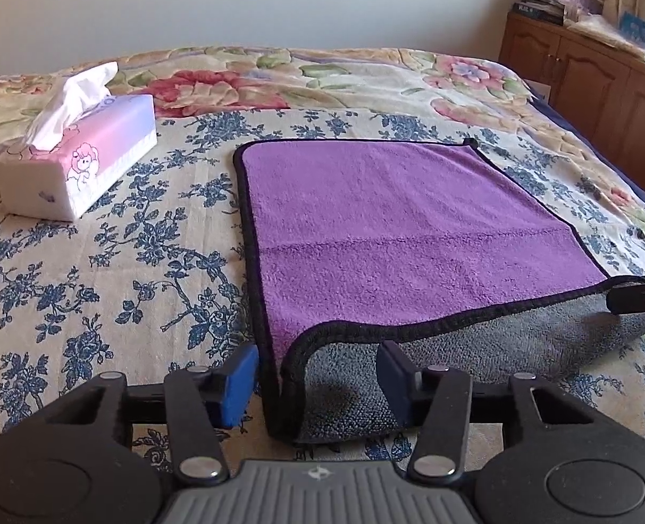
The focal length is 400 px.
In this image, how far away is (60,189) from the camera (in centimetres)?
23.0

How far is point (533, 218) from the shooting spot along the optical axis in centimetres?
31.0

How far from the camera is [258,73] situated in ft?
2.100

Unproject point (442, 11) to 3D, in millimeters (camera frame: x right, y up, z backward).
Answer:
(494, 1027, -1342)

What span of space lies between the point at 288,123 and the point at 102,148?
21.6 cm

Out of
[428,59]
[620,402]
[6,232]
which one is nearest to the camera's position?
[620,402]

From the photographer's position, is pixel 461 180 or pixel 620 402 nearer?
pixel 620 402

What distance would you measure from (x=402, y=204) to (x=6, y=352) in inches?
11.21

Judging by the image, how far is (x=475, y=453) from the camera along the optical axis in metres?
0.149

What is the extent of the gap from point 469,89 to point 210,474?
84.9 centimetres

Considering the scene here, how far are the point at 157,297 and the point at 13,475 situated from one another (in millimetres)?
165

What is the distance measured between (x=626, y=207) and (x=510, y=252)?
13.78 inches

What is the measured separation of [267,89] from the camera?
580 mm

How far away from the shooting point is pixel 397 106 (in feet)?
1.858

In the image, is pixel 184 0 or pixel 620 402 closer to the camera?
pixel 620 402

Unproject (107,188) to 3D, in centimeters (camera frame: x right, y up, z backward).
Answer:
(-17.3, 5.9, -28.2)

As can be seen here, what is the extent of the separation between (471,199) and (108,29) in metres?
1.472

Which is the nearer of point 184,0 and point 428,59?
point 428,59

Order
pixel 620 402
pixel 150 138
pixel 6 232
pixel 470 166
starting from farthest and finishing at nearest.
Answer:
pixel 470 166
pixel 150 138
pixel 6 232
pixel 620 402

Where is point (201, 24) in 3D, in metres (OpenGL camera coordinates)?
(-0.443, 0.872, -1.221)

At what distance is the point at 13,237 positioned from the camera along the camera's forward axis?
0.750 ft

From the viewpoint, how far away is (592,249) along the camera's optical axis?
0.957ft

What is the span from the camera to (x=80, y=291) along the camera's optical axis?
0.199 m
